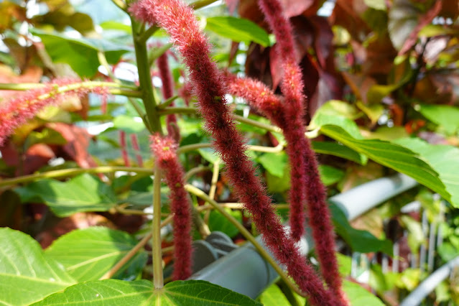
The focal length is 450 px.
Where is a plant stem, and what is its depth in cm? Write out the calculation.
Location: (157, 231)
Endpoints: (157, 167), (157, 287)
Size in the image = 287 - 167 = 120 px
Physical size: about 10.6 cm
Depth = focal length * physical size / size in the image = 450 * 10.6 / 120 = 39.8 cm
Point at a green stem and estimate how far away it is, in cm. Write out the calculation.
Location: (245, 234)
Endpoints: (187, 184), (304, 294)
Size in the image = sqrt((304 - 187)^2 + (294 - 184)^2) = 161 px
Physical size: about 15.6 cm
Depth = focal length * physical size / size in the image = 450 * 15.6 / 161 = 43.6 cm
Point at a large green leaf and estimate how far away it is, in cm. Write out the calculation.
Location: (381, 151)
Endpoints: (315, 116), (450, 195)
Size in the image = sqrt((450 - 315)^2 + (195 - 116)^2) = 156 px
Physical size: about 15.7 cm
Depth = focal length * physical size / size in the image = 450 * 15.7 / 156 = 45.3 cm
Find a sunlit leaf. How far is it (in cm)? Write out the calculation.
Location: (95, 253)
Endpoints: (46, 251), (146, 255)
Size in the image = sqrt((146 - 46)^2 + (255 - 251)^2) = 100 px
Physical size: about 11.8 cm
Depth = focal length * physical size / size in the image = 450 * 11.8 / 100 = 53.1 cm
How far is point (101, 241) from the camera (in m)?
0.54
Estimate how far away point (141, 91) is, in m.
0.48
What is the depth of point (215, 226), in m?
0.69
